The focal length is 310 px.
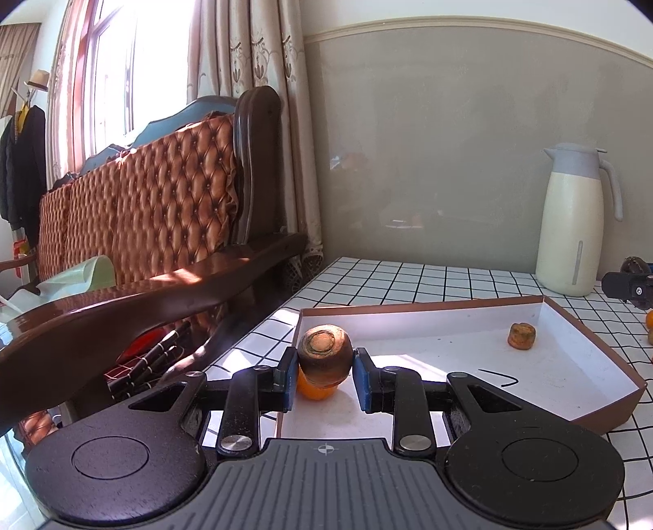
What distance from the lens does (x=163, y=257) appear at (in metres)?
0.63

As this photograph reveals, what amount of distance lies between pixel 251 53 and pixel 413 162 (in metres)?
0.48

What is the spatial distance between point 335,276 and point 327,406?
0.35 m

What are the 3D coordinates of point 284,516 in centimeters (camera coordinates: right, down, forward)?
(-0.7, 4.0, 4.0)

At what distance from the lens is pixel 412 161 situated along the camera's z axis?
0.60m

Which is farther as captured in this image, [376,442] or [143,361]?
[143,361]

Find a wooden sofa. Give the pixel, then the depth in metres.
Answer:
[163,228], 0.631 metres

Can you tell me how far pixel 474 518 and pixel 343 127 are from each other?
0.71 meters

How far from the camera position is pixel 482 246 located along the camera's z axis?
0.60 m

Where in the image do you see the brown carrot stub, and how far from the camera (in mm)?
(325,354), 143 mm

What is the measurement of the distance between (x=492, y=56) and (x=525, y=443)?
0.71 metres

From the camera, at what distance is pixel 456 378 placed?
0.09 m

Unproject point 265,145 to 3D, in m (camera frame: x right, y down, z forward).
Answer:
(-0.129, -0.285, 0.582)

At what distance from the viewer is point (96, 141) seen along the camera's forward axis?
126.3cm

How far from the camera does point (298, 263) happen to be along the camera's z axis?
0.73 metres

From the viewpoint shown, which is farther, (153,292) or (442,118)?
(442,118)

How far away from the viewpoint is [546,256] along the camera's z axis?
455 millimetres

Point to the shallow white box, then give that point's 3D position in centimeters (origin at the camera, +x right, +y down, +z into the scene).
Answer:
[571,359], at (29.7, 9.4, 27.3)

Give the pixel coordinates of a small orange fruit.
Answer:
(316, 390)

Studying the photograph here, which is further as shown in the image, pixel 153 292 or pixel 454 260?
pixel 454 260

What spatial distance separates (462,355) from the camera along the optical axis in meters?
0.32
